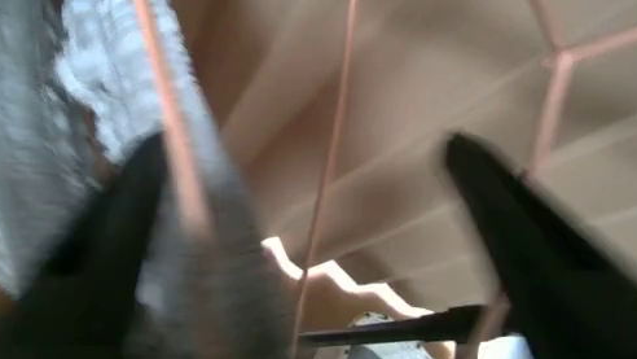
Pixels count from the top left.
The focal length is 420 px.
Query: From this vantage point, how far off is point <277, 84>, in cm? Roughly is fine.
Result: approximately 56cm
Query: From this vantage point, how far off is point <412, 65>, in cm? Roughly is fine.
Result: approximately 50cm
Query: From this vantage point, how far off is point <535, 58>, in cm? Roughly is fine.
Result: approximately 47cm
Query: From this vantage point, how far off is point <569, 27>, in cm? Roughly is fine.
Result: approximately 42cm
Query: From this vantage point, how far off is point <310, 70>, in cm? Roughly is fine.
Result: approximately 52cm
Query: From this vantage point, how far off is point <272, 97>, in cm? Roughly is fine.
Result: approximately 58cm
